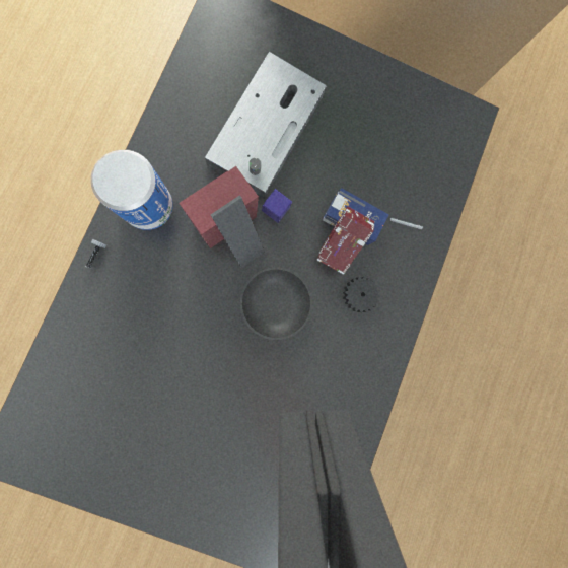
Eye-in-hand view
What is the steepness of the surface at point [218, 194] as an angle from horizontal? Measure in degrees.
0
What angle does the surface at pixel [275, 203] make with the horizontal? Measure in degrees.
0
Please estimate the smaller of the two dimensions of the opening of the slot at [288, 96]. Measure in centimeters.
1.5
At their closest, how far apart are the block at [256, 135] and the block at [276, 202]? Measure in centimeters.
0.9
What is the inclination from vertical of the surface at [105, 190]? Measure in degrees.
90
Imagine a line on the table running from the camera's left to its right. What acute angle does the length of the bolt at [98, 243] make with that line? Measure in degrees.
68
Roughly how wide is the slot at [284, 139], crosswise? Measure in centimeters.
1.2
